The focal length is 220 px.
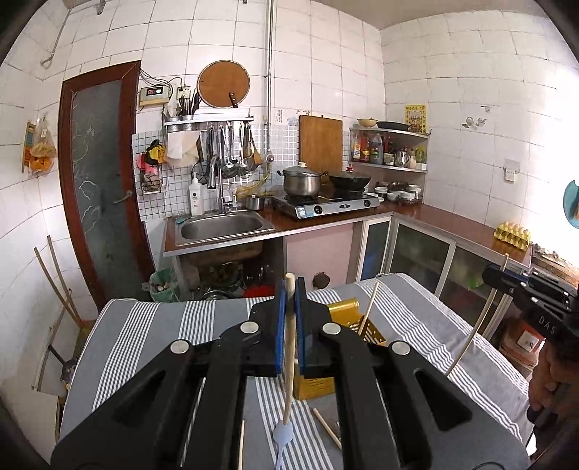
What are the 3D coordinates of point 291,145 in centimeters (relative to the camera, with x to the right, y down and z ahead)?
(1.6, -65.3, 162.0)

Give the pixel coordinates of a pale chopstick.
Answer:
(288,362)

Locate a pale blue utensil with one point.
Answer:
[282,439]

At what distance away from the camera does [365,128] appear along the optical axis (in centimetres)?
171.7

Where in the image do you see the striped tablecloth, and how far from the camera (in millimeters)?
[144, 344], 403 millimeters

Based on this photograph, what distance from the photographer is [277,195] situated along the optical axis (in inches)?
60.25

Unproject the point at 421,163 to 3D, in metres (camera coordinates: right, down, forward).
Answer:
(1.176, -0.598, 1.678)

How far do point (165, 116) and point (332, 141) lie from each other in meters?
1.310

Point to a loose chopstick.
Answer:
[325, 426]

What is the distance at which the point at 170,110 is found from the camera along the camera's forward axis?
3.635 ft

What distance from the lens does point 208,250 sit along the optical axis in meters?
0.971

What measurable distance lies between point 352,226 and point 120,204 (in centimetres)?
158.9

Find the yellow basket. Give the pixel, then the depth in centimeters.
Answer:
(347, 317), 37.0 centimeters

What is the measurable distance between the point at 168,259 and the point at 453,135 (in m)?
2.492

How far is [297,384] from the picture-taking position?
1.037 feet

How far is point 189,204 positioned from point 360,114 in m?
1.690

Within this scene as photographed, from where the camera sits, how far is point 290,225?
1.208 m

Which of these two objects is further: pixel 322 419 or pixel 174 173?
pixel 174 173

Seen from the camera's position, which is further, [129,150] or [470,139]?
[470,139]

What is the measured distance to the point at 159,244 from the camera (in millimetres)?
1389

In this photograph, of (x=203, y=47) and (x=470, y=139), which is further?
(x=470, y=139)

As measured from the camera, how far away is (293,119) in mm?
1560
